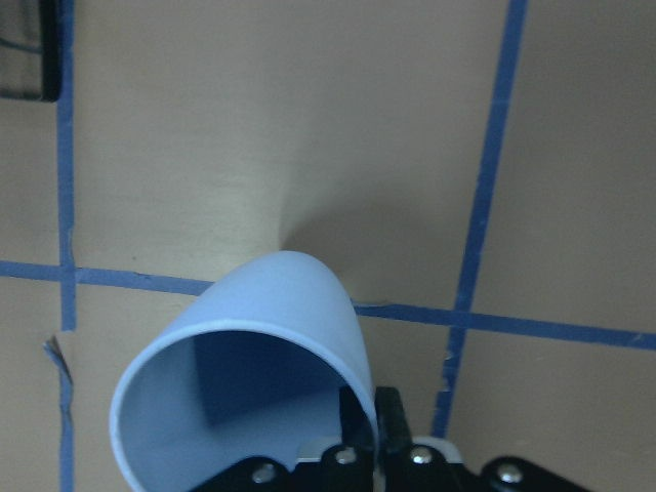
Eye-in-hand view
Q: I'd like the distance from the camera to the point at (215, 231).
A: 29.4 cm
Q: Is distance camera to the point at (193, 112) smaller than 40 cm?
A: yes
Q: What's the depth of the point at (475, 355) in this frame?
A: 30.3 cm
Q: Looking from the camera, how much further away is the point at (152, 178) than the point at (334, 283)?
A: 7.7 cm
